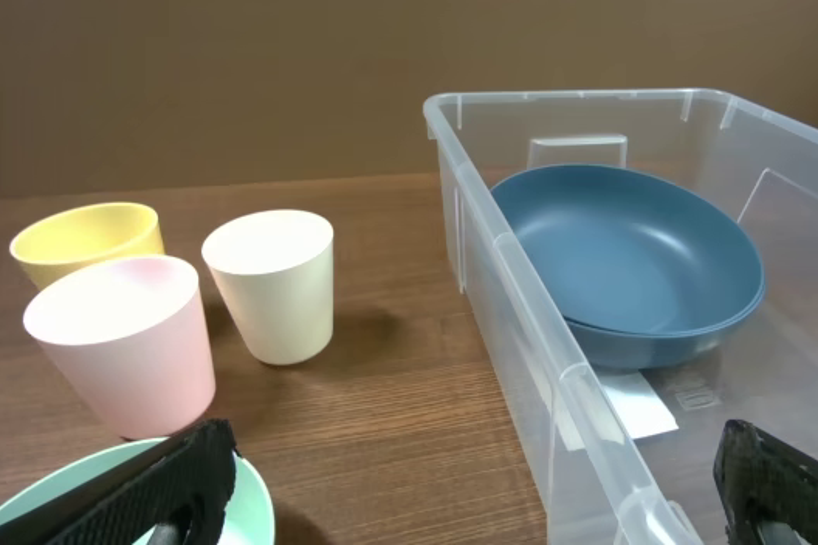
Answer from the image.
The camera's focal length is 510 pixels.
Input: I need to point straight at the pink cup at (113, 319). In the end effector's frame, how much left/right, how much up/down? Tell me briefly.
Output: Go 0.206 m to the left and 0.078 m down.
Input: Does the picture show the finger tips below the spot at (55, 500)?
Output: No.
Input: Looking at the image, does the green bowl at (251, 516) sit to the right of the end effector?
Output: No
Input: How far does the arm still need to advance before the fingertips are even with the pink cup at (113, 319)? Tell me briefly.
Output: Close to 0.169 m.
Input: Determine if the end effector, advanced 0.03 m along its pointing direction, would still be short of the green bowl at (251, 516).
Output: Yes
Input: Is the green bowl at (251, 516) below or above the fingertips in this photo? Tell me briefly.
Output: The green bowl at (251, 516) appears below the fingertips in the photo.
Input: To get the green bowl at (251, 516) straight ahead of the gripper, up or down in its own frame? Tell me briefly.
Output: The gripper should go down.
